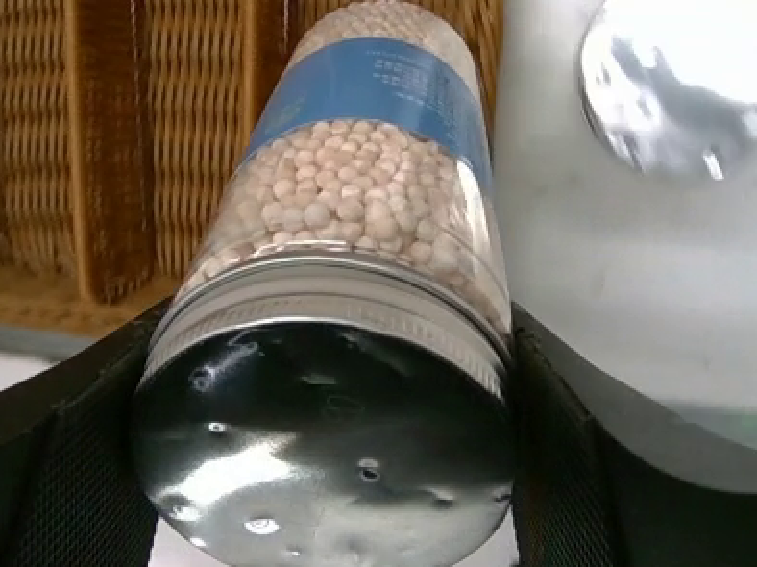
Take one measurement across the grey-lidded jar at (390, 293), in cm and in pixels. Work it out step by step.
Physical size ≈ 5.1 cm
Edge pixels: (178, 299), (506, 291)
Apparent size = √((506 − 178)² + (299 − 291)²) = 328 px
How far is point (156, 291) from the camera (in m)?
0.396
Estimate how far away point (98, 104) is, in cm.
36.2
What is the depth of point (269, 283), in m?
0.103
